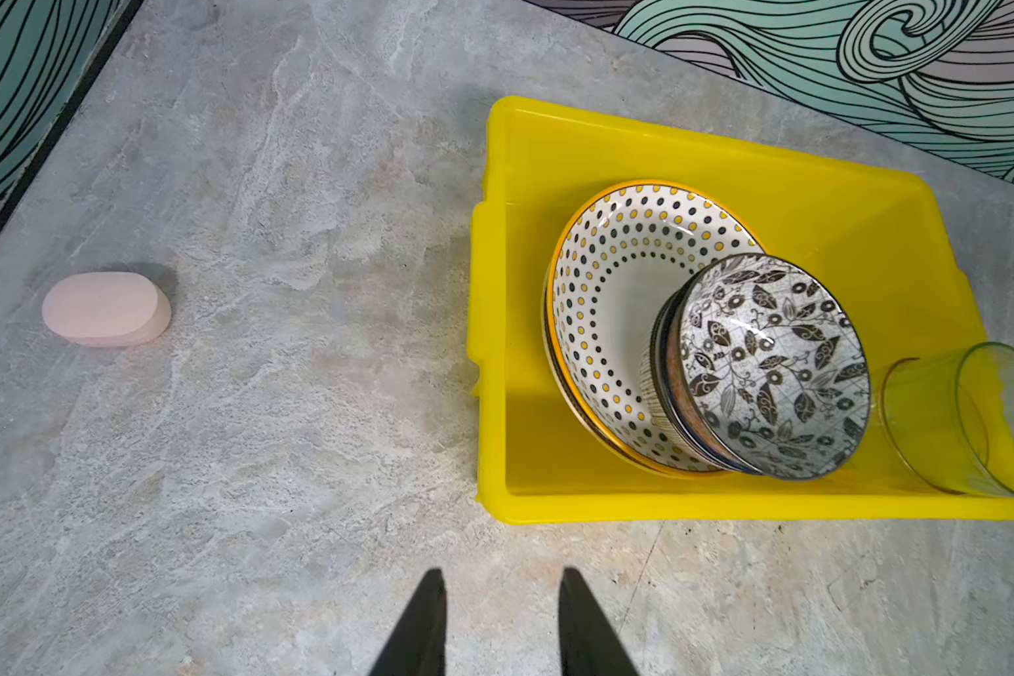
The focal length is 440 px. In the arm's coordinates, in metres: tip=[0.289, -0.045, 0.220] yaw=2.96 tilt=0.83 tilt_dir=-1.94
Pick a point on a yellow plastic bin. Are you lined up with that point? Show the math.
Yellow plastic bin: pixel (732, 507)
Going straight down, the gripper lands at: (430, 531)
Offset right in the image ≈ 0.154 m
Offset up in the image ≈ 0.013 m
Image right, in the arm's axes = (cos(yaw), sin(yaw)) = (cos(2.96), sin(2.96)) = (-0.984, 0.181)
Image up, in the arm's axes = (-sin(yaw), cos(yaw)) = (-0.181, -0.984)
Move = offset right · image right + offset up · image up = 0.154 · (-0.984, 0.181) + 0.013 · (-0.181, -0.984) = (-0.154, 0.015) m
Target = tip + move = (0.289, -0.045) + (-0.154, 0.015) = (0.135, -0.030) m
Length of the move = √((-0.154)² + 0.015²) = 0.155 m
Lined up (within 0.02 m)? 0.155 ≥ 0.02, so no
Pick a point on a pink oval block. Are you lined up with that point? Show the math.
Pink oval block: pixel (105, 309)
Going straight down, the gripper lands at: (430, 531)
Offset right in the image ≈ -0.201 m
Offset up in the image ≈ 0.120 m
Image right, in the arm's axes = (cos(yaw), sin(yaw)) = (cos(2.96), sin(2.96)) = (-0.984, 0.181)
Image up, in the arm's axes = (-sin(yaw), cos(yaw)) = (-0.181, -0.984)
Move = offset right · image right + offset up · image up = -0.201 · (-0.984, 0.181) + 0.120 · (-0.181, -0.984) = (0.176, -0.154) m
Target = tip + move = (0.289, -0.045) + (0.176, -0.154) = (0.465, -0.199) m
Length of the move = √(0.176² + (-0.154)²) = 0.234 m
Lined up (within 0.02 m)? 0.234 ≥ 0.02, so no
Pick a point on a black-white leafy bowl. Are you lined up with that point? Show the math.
Black-white leafy bowl: pixel (773, 365)
Going straight down, the gripper lands at: (430, 531)
Offset right in the image ≈ 0.207 m
Offset up in the image ≈ 0.093 m
Image right, in the arm's axes = (cos(yaw), sin(yaw)) = (cos(2.96), sin(2.96)) = (-0.984, 0.181)
Image up, in the arm's axes = (-sin(yaw), cos(yaw)) = (-0.181, -0.984)
Move = offset right · image right + offset up · image up = 0.207 · (-0.984, 0.181) + 0.093 · (-0.181, -0.984) = (-0.221, -0.054) m
Target = tip + move = (0.289, -0.045) + (-0.221, -0.054) = (0.068, -0.099) m
Length of the move = √((-0.221)² + (-0.054)²) = 0.228 m
Lined up (within 0.02 m)? 0.228 ≥ 0.02, so no
